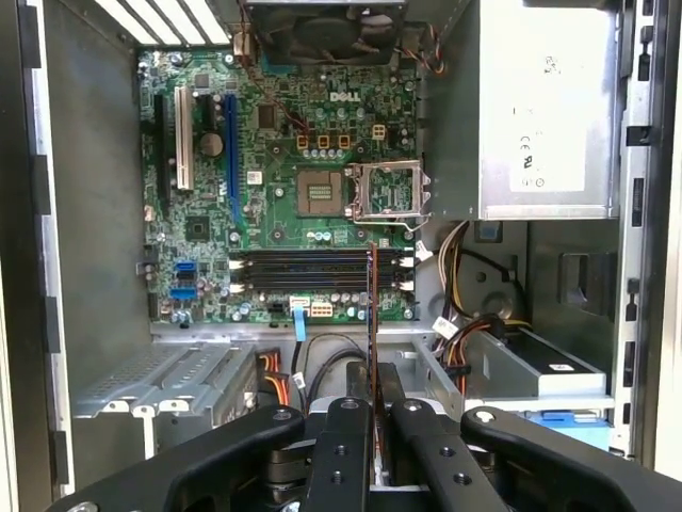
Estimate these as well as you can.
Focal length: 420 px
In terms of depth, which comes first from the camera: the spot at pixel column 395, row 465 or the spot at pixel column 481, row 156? spot at pixel column 395, row 465
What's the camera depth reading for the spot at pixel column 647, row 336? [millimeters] 235
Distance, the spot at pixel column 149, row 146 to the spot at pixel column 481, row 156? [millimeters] 285
